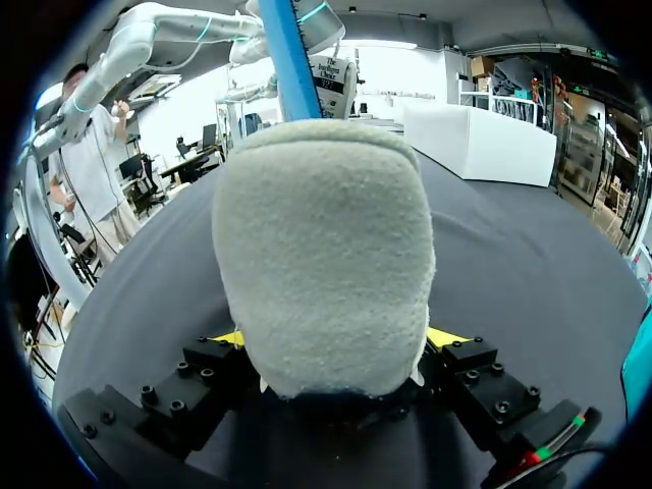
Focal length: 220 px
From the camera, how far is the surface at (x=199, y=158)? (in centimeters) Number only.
140.7
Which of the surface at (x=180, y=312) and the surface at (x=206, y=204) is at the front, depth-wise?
surface at (x=180, y=312)
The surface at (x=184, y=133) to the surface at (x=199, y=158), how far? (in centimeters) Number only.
346.9
